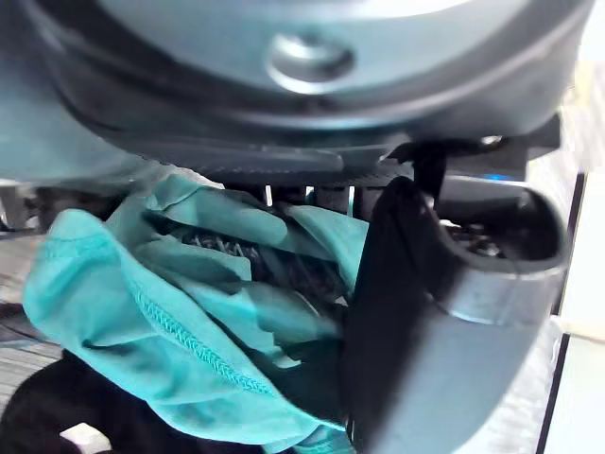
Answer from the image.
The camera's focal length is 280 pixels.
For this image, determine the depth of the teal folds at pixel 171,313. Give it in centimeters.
8.6 cm
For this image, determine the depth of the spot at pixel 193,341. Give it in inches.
3.4 in
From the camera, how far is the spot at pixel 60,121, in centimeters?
7.8 cm
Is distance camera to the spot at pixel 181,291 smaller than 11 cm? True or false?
true
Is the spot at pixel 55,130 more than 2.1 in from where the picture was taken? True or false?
true
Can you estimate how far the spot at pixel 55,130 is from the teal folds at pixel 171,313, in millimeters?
63 mm
